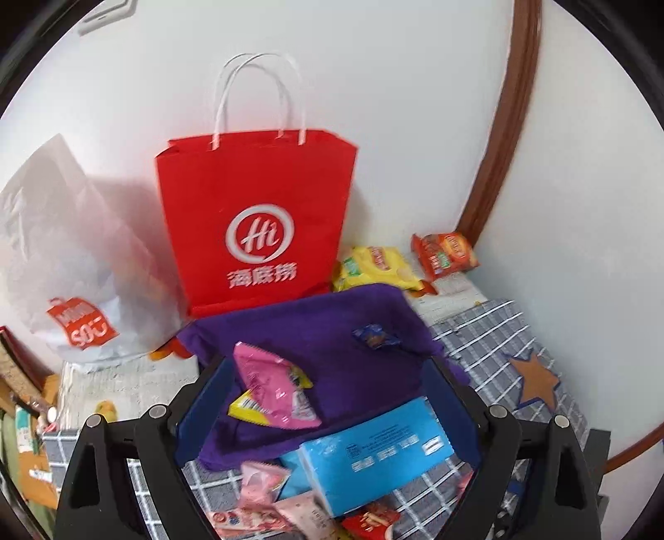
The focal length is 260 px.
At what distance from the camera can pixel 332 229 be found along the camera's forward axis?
34.0cm

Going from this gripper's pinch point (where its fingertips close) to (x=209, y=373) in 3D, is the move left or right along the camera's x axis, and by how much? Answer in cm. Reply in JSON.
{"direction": "left", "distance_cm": 4.5}

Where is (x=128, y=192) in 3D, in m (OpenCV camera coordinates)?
(-0.282, -0.137, 0.262)

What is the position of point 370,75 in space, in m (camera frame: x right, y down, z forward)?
(0.066, -0.329, 0.286)

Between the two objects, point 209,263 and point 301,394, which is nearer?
point 301,394

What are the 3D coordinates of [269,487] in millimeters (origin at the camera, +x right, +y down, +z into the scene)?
(-60, 207, 202)

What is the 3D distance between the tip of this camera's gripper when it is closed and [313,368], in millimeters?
232

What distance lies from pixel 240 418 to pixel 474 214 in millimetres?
702

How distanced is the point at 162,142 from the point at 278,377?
0.332 m

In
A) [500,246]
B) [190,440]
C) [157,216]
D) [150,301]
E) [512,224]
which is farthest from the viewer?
[500,246]

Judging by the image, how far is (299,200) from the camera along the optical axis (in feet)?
0.954

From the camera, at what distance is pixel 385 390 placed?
32.7 cm

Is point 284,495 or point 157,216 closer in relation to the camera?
point 284,495

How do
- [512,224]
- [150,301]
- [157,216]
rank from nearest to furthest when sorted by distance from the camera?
[150,301] < [157,216] < [512,224]

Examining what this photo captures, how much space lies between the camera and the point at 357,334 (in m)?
0.390

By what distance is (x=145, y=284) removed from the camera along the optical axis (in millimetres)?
270

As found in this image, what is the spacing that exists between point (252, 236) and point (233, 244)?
2.7cm

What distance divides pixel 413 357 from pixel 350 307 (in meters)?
0.133

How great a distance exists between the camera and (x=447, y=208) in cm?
58.3

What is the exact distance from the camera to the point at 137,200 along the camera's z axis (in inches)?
10.89

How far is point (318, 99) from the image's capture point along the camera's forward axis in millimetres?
294

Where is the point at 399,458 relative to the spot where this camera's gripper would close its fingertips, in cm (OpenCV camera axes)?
(7.4, 13.9, 8.3)

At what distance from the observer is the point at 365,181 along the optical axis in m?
0.436

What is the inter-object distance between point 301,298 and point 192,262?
0.585ft

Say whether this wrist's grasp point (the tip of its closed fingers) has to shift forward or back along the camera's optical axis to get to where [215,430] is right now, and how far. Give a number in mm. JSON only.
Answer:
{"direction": "forward", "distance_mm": 99}

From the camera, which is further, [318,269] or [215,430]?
[318,269]

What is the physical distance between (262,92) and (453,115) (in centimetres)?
38.0
